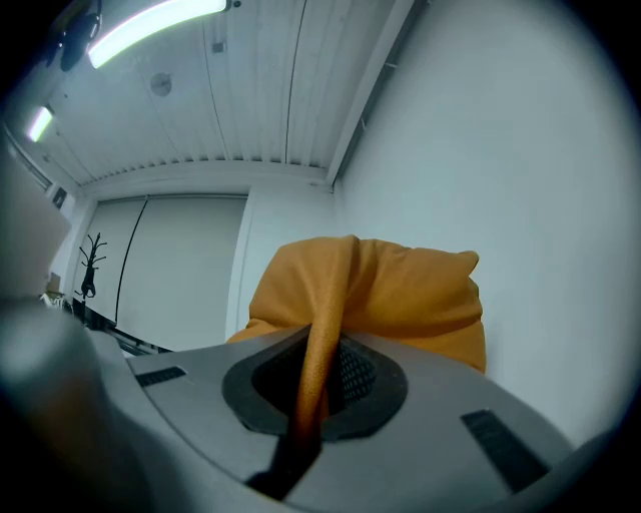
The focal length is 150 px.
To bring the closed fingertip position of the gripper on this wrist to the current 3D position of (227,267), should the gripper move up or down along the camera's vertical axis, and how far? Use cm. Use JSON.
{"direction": "down", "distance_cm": 8.0}

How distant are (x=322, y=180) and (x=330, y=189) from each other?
147 mm

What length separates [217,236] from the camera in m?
1.433

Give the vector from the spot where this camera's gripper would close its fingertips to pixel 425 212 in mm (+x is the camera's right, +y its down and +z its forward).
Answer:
(436, -224, 445)

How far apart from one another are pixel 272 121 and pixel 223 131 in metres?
0.540

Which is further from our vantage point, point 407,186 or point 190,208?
point 190,208

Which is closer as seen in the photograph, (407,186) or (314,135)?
(407,186)

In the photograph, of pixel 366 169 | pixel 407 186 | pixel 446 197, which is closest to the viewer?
pixel 446 197

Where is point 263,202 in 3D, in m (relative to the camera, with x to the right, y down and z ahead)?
(-0.632, -0.548, 1.525)

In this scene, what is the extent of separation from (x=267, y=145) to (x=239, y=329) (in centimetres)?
183.2

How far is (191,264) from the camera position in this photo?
1.282 m

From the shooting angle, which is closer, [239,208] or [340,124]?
[340,124]

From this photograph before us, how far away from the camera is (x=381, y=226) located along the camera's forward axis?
867mm

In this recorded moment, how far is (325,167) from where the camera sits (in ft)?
5.632

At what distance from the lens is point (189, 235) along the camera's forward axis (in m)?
1.360

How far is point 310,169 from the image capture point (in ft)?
5.540

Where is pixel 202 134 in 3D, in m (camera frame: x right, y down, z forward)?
(-1.266, -1.259, 1.095)

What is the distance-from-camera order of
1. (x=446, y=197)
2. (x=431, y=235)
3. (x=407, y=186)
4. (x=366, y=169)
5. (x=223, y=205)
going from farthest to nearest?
(x=223, y=205)
(x=366, y=169)
(x=407, y=186)
(x=431, y=235)
(x=446, y=197)

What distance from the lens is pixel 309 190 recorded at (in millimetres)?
1704

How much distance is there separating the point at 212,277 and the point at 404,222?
5.427ft

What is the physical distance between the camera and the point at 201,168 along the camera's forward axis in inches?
54.54

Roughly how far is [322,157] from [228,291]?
1730mm

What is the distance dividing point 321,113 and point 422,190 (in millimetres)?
1193

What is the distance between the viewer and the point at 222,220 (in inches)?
59.13

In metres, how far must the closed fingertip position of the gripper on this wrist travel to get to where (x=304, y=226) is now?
1.483

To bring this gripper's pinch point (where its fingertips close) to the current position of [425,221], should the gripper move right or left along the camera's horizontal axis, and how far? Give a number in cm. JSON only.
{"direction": "right", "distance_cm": 43.2}

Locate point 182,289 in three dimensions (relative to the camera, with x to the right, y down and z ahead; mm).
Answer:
(-1411, 358, 1185)
